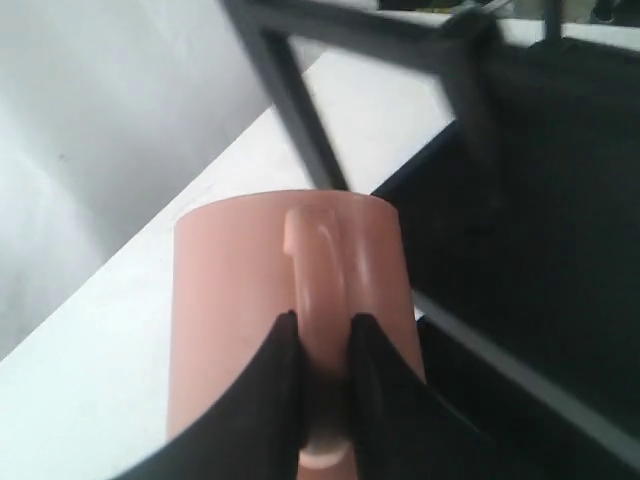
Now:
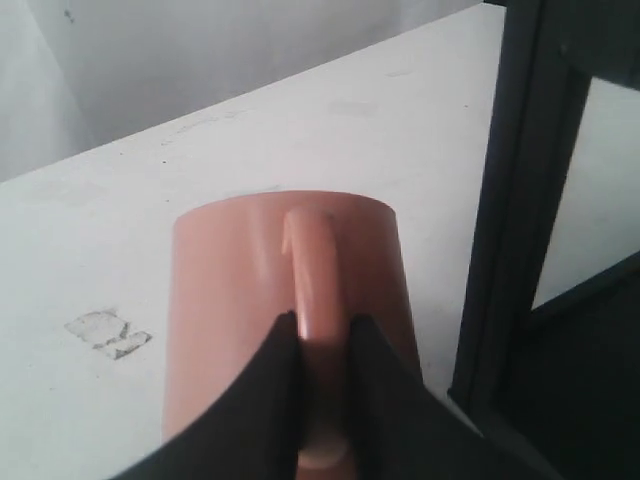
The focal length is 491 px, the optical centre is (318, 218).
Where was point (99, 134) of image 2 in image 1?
[114, 228]
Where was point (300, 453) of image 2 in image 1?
moved
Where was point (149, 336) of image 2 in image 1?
hidden
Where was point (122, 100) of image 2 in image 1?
[122, 198]
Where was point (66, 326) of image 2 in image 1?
[162, 393]
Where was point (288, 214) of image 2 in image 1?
moved
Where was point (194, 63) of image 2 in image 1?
[165, 149]
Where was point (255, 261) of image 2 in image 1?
moved
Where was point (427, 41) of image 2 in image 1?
[341, 63]
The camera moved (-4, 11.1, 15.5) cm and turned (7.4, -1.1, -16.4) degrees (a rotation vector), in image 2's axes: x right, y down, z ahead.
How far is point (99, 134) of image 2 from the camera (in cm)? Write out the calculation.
Match in image 1: (114, 228)
Lens distortion: small
Without the rotation = (114, 228) rotated by (-7.4, 1.1, 16.4) degrees = (121, 234)
Parallax in y = 234 - 134 = 100 px
Pixels from centre = 234 - 218 = 16 px
Depth = (focal length · move down - pixels from centre · move ahead) / parallax = (491 · 11.1 - 16 · 15.5) / 100 = (5450.1 - 248) / 100 = 5202.1 / 100 = 52.0 cm
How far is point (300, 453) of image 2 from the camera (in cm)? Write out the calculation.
Match in image 1: it moved, so can't triangulate
Estimated depth ≈ 9.7 cm
